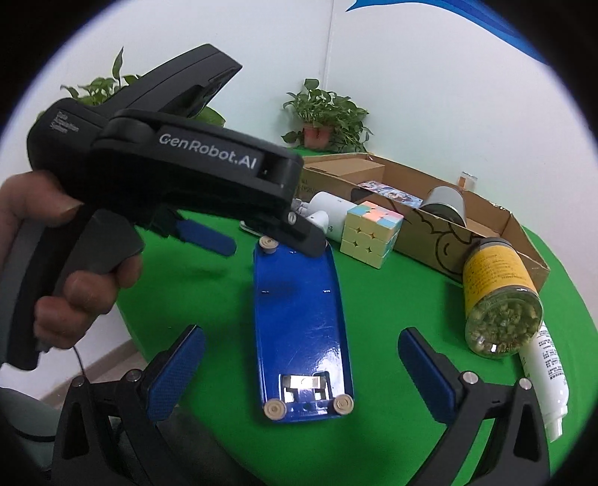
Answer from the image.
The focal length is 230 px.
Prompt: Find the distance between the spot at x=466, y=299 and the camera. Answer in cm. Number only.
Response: 18.6

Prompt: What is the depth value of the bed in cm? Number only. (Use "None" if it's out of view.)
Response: None

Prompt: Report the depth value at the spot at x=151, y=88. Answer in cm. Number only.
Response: 6.5

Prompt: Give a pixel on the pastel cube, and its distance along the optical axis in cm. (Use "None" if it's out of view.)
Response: x=369, y=234, 24.8 cm

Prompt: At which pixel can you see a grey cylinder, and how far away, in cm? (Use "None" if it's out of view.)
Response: x=446, y=204, 25.2 cm

